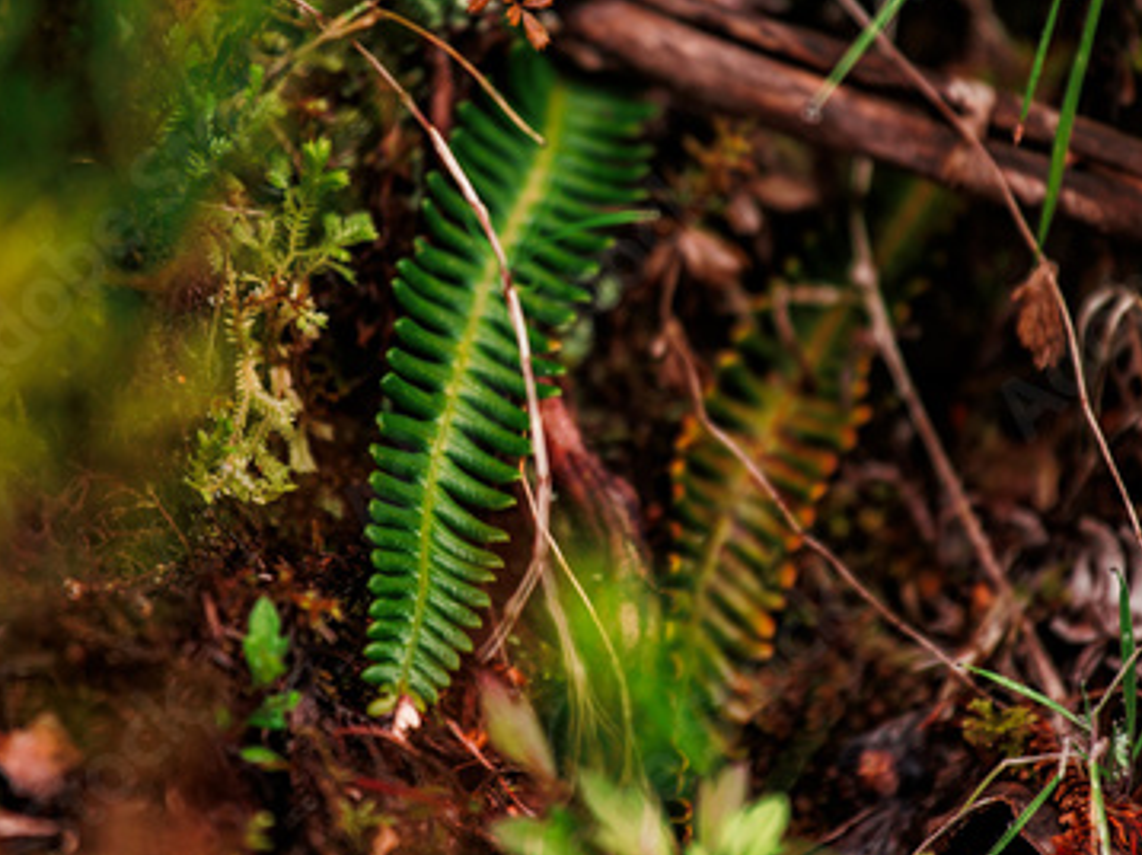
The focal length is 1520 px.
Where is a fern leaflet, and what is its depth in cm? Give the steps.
Position in the image: (480, 358)
Endpoints: (378, 709), (563, 84)
Span in pixels = sqrt((563 - 378)**2 + (709 - 84)**2) = 652 px
Actual span ~ 19.9 cm
Depth = focal length * actual span / span in pixels = 1520 * 19.9 / 652 = 46.4 cm
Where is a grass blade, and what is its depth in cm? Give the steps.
Position in the image: (1127, 655)
Endpoints: (1121, 572), (1134, 738)
Span in pixels = sqrt((1134 - 1121)**2 + (738 - 572)**2) = 167 px
Actual span ~ 4.8 cm
Depth = focal length * actual span / span in pixels = 1520 * 4.8 / 167 = 43.7 cm
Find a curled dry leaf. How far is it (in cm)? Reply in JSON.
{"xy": [27, 757], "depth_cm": 42.8}
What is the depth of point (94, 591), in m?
0.44
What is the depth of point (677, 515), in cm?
55.5
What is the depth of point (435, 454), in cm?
44.7
